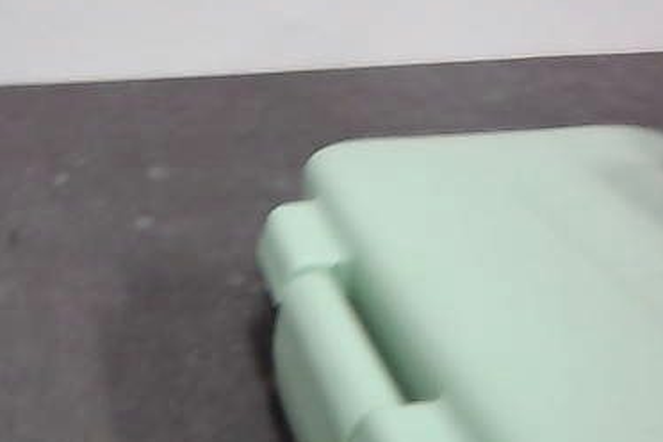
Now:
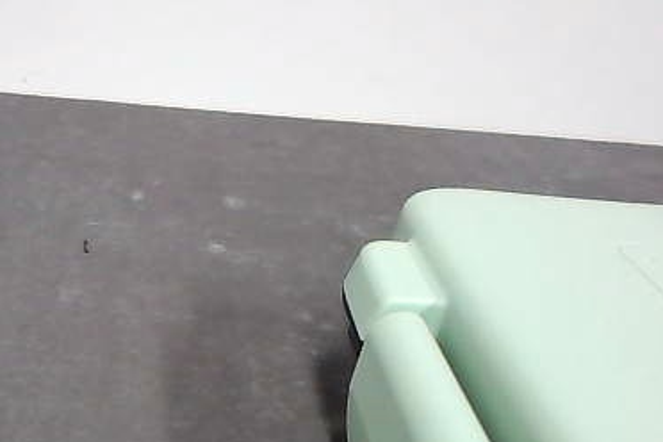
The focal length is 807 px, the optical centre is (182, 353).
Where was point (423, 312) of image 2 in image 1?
[329, 271]
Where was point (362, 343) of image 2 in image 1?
[277, 306]
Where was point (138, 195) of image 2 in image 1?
[61, 178]
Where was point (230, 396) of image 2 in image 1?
[168, 370]
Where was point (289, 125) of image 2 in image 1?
[208, 85]
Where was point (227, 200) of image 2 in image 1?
[150, 172]
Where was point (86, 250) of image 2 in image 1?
[14, 243]
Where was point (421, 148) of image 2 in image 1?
[339, 92]
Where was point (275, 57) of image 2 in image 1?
[184, 19]
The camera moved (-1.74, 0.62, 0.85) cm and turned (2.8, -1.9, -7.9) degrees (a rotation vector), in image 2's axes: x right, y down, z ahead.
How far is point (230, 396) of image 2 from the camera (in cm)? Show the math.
Same point in image 1: (168, 370)
Lens distortion: small
Without the rotation = (168, 370) rotated by (-2.8, 1.9, 7.9) degrees = (190, 409)
Parallax in x = 190 - 230 = -40 px
Pixels from centre = 190 - 182 = 8 px
Depth = (focal length × move right - pixels from centre × move ahead) / parallax = (807 × (-1.74) - 8 × 0.85) / (-40) = (-1404.18 - 6.8) / (-40) = -1410.98 / (-40) = 35.3 cm
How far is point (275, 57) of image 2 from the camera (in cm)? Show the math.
Same point in image 1: (184, 19)
Lens distortion: small
Without the rotation = (184, 19) rotated by (-2.8, 1.9, 7.9) degrees = (253, 69)
Parallax in x = 253 - 275 = -22 px
Pixels from centre = 253 - 182 = 71 px
Depth = (focal length × move right - pixels from centre × move ahead) / parallax = (807 × (-1.74) - 71 × 0.85) / (-22) = (-1404.18 - 60.35) / (-22) = -1464.53 / (-22) = 66.6 cm
